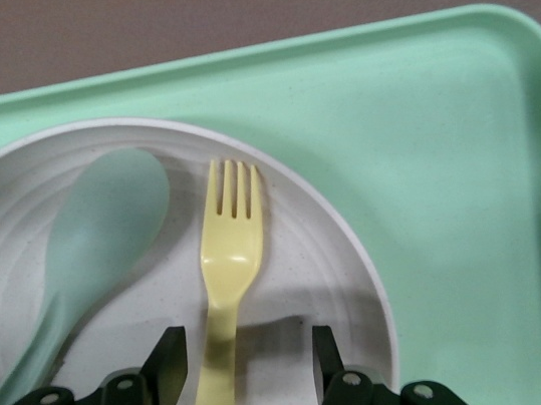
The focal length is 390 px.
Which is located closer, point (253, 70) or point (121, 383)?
point (121, 383)

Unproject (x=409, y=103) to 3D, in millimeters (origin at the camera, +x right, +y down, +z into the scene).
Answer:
(57, -41, 159)

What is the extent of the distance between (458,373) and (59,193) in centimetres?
19.2

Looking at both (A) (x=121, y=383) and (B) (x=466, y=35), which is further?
(B) (x=466, y=35)

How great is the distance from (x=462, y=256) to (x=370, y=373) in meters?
0.07

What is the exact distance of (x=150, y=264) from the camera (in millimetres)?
168

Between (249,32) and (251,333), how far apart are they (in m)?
0.13

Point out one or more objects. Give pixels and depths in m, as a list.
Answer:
- fork (227, 272): 0.155 m
- plate (322, 293): 0.167 m

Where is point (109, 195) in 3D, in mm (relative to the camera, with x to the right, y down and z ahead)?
(-60, -2, 145)

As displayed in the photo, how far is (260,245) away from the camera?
6.05 inches

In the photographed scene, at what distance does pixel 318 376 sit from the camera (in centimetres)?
13.5

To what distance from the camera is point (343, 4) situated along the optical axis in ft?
0.52

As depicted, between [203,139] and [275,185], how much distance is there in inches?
1.28

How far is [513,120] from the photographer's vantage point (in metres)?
0.16

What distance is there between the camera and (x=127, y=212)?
0.14 metres

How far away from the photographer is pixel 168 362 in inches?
5.26

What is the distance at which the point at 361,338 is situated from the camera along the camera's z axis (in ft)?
0.53
